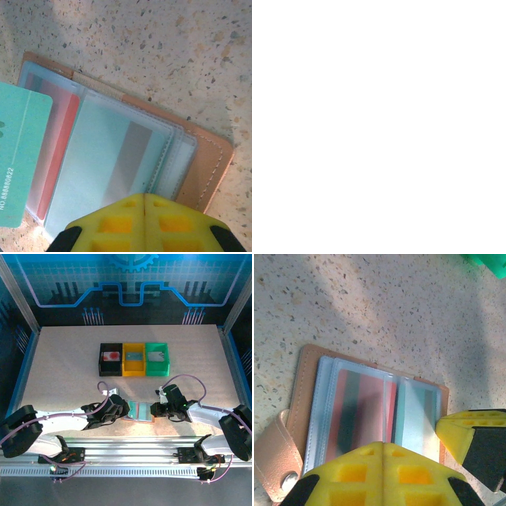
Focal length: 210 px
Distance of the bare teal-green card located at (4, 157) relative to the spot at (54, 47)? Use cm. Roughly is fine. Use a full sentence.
In the real scene, the spot at (54, 47) and the bare teal-green card located at (4, 157) are separated by 8 cm, point to point.

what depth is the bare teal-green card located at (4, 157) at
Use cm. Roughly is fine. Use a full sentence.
From where the picture was taken, the bare teal-green card located at (4, 157) is about 12 cm away.

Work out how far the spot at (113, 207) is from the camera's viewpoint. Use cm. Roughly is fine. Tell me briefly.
The depth of the spot at (113, 207) is 8 cm.

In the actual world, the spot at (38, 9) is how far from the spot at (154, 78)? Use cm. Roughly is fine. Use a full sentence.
distance from the spot at (38, 9) to the spot at (154, 78) is roughly 12 cm

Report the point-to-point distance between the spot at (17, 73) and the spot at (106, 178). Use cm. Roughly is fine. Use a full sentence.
The Euclidean distance from the spot at (17, 73) to the spot at (106, 178) measures 13 cm.

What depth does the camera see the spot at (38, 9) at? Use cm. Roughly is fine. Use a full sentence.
From the viewpoint of this photo, the spot at (38, 9) is 16 cm away.

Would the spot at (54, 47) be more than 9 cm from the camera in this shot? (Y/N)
Y.

